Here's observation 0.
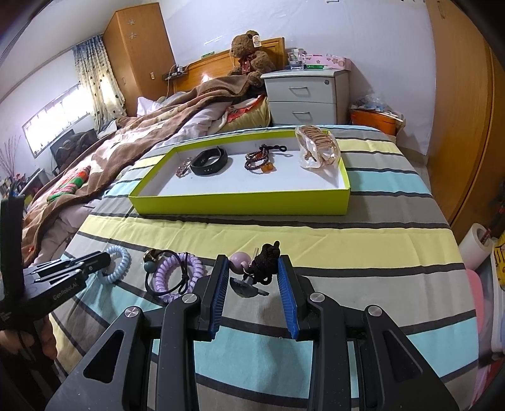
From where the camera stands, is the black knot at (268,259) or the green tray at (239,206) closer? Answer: The black knot is nearer.
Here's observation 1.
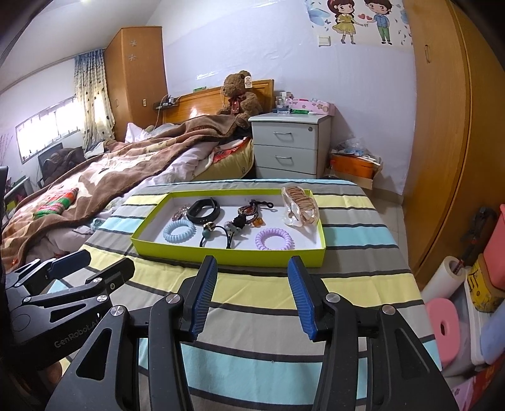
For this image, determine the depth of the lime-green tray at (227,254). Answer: 23 centimeters, roughly.
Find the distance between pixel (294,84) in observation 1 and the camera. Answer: Depth: 119 centimeters.
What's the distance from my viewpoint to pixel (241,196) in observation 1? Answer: About 36 centimeters from the camera.
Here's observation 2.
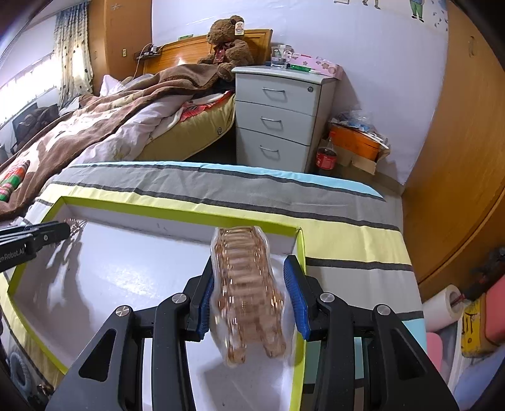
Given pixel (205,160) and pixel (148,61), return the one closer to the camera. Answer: Pixel (205,160) is closest.
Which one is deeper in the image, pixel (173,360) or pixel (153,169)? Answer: Looks like pixel (153,169).
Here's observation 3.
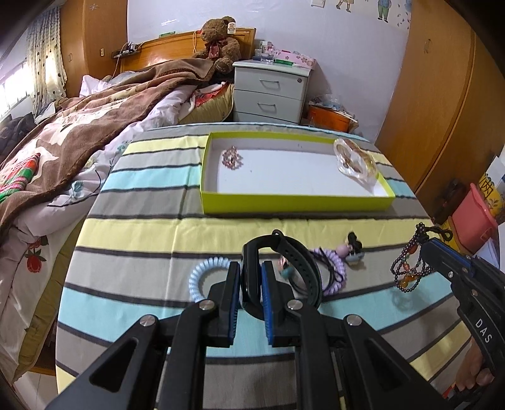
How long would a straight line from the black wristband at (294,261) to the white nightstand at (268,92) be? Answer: Close to 101 centimeters.
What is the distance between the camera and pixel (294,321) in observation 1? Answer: It's roughly 17 centimeters from the lens.
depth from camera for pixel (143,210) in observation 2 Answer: 15 centimeters, roughly.
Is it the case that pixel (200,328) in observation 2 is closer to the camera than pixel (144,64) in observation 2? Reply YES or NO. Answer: YES
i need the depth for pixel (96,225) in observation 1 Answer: It's 49 centimeters away.
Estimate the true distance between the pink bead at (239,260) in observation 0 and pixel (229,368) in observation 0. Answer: Best guess: 8 centimeters.
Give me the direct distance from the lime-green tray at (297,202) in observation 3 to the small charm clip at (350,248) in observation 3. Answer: My estimate is 8 centimeters.
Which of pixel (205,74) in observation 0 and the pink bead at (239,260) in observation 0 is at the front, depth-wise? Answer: The pink bead at (239,260) in observation 0 is in front.
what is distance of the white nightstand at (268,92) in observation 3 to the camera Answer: Its depth is about 87 centimeters.
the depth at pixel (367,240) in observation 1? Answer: The camera is 26 centimeters from pixel (367,240) in observation 1.
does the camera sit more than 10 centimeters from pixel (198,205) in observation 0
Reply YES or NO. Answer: YES
